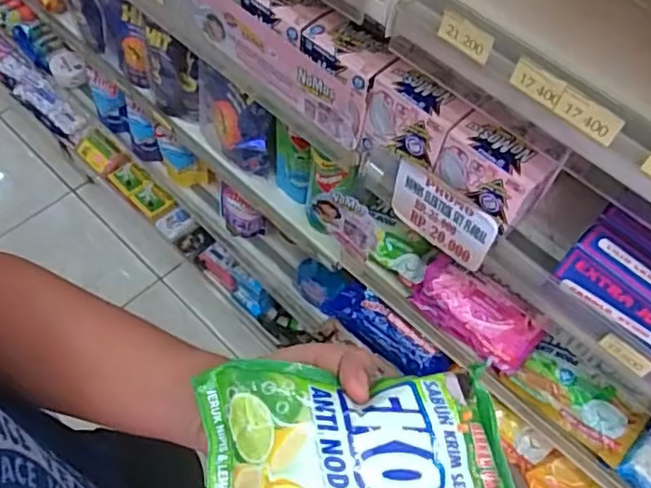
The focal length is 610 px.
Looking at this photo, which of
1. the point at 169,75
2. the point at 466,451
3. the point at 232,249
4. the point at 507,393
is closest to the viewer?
the point at 466,451

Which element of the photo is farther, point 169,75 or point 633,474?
point 169,75

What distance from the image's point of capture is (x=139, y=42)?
1069 millimetres

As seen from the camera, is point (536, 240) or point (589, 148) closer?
point (589, 148)

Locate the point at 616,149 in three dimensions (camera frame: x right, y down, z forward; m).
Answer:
(0.229, -0.074, 0.486)

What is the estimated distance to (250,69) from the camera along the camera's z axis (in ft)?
2.669

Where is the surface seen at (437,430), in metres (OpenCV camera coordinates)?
(0.055, 0.092, 0.300)

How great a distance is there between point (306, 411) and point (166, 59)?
2.852 feet

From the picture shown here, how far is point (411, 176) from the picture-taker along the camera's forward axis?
684 millimetres

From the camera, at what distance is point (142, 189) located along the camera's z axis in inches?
62.79

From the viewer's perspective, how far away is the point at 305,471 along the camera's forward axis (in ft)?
0.938

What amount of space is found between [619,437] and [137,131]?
1093 millimetres

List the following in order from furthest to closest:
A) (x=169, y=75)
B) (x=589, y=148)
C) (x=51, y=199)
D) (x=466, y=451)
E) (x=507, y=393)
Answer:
(x=51, y=199) → (x=169, y=75) → (x=507, y=393) → (x=589, y=148) → (x=466, y=451)

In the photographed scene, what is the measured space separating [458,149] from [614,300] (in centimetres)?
21.2

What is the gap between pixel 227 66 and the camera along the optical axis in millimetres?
858

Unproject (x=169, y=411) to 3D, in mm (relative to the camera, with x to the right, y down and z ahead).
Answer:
(-94, 100, 361)

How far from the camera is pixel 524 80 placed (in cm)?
50.7

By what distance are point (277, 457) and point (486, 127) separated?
454 mm

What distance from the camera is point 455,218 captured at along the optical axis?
66.9 cm

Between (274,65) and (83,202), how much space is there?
1290 millimetres

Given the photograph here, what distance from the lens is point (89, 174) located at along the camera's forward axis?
183.4 centimetres

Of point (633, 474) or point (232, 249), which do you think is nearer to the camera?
point (633, 474)

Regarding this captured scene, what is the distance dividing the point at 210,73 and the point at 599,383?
0.732m
